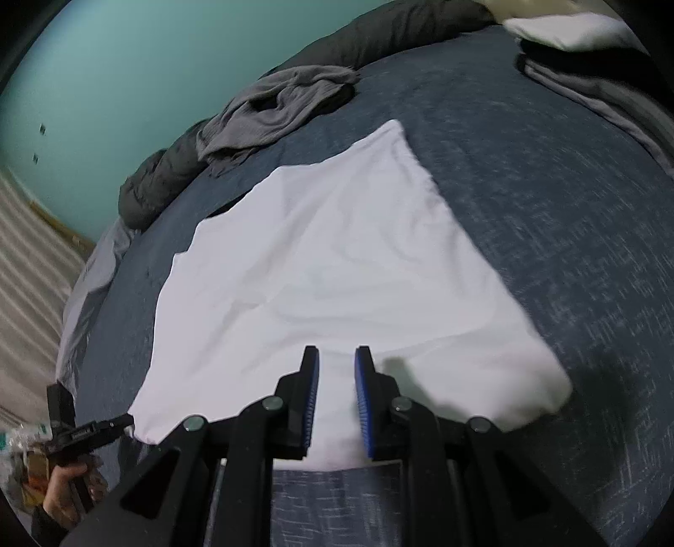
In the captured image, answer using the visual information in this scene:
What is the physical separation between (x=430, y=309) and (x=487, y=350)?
0.048 meters

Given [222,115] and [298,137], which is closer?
[298,137]

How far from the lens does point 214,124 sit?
2.254 ft

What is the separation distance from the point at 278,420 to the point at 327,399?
0.078 metres

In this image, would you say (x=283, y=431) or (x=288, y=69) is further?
(x=288, y=69)

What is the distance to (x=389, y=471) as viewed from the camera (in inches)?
4.71

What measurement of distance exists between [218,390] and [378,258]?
0.636 ft

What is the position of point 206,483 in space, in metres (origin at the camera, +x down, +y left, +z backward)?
(0.053, 0.036, -0.049)

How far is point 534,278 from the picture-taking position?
0.428 feet

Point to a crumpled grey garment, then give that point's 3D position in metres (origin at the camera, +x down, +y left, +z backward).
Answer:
(274, 114), at (-0.488, 0.176, -0.585)

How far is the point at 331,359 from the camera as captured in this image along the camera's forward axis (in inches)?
6.47

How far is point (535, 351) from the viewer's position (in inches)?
4.27

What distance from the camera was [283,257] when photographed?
0.274 metres

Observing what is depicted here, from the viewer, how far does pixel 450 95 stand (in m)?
0.307

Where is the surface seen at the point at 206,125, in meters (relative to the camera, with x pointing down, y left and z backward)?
(-0.601, 0.479, -0.714)

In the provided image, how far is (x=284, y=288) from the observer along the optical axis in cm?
24.6

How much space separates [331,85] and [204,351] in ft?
2.294

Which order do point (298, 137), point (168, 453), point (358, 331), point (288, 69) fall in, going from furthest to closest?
point (288, 69) > point (298, 137) > point (358, 331) > point (168, 453)
